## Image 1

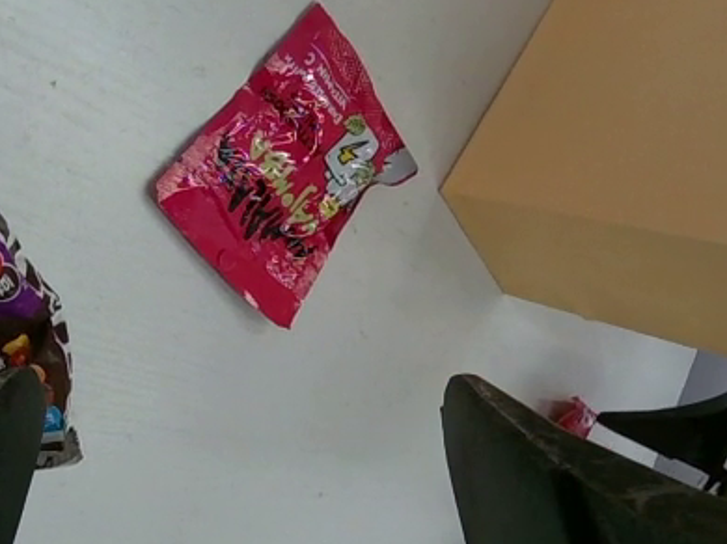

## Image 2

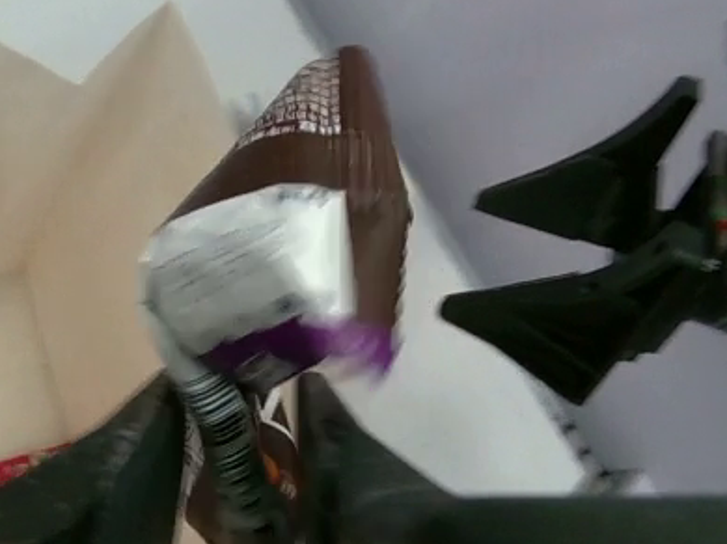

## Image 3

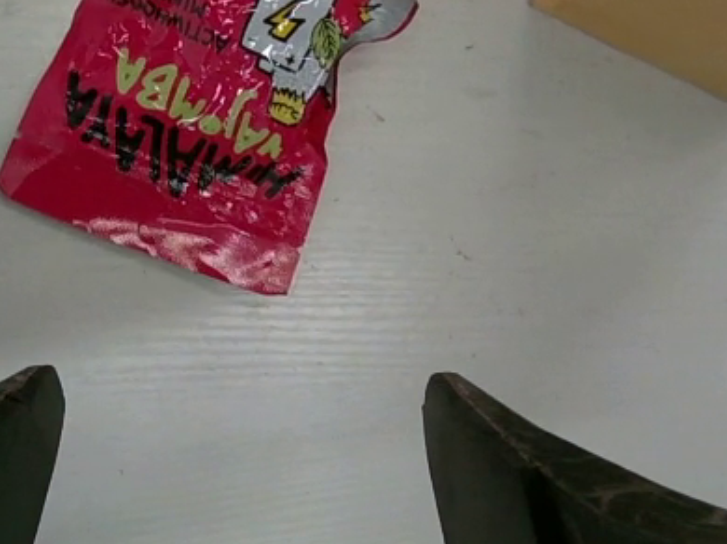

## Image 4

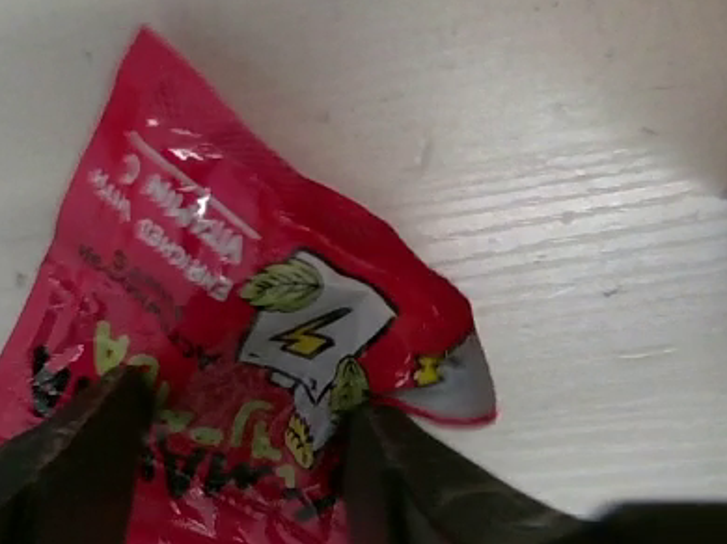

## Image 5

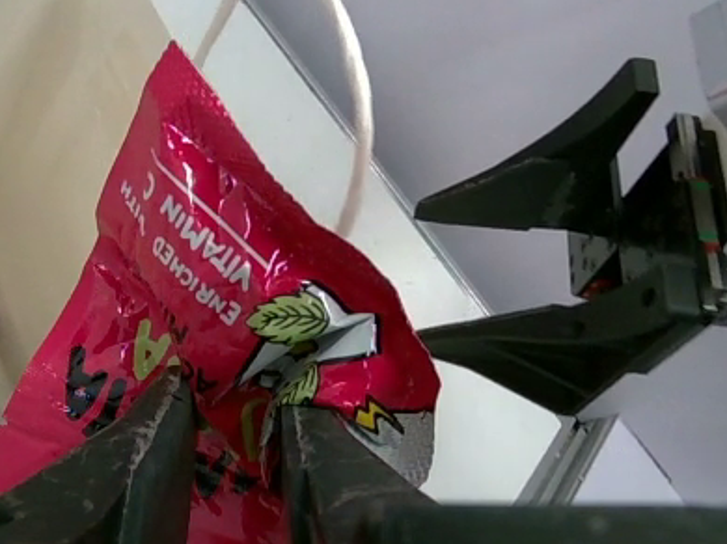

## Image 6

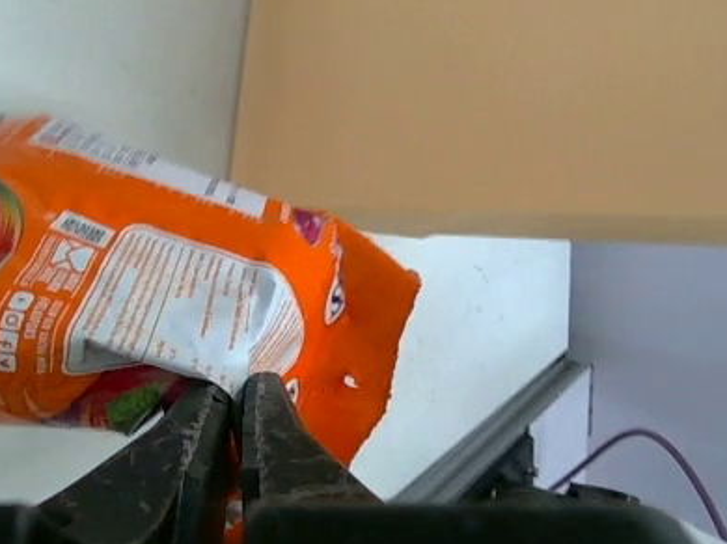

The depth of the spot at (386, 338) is 183 mm.
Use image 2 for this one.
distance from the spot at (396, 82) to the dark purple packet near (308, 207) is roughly 654 mm
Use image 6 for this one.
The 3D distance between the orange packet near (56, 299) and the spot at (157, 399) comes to 27 mm.
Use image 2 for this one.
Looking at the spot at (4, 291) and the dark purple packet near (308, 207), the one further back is the spot at (4, 291).
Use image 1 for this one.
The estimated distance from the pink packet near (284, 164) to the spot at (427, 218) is 118 mm.
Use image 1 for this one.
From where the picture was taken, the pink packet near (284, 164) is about 288 mm away.
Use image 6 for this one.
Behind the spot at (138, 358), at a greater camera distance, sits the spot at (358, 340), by 51 mm.
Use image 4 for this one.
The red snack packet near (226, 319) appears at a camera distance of 122 mm.
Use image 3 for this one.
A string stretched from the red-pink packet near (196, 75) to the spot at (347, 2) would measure 47 mm.
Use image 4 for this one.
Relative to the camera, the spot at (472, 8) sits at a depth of 128 mm.
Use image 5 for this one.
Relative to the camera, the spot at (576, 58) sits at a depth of 622 mm.
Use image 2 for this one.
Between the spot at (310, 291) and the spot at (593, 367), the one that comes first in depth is the spot at (310, 291).
